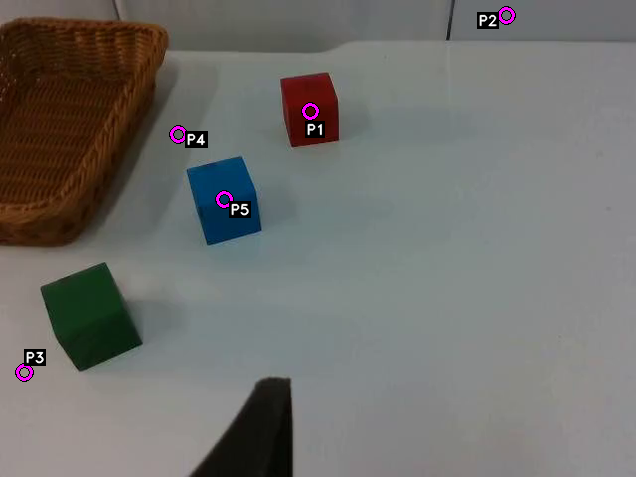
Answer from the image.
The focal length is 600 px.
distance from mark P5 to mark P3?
Around 0.198 m.
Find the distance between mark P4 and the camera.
Around 0.630 m.
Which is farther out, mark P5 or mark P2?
Mark P2.
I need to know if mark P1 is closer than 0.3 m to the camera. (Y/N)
N.
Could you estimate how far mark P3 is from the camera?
Around 0.453 m.
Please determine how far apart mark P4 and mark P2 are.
Around 0.394 m.
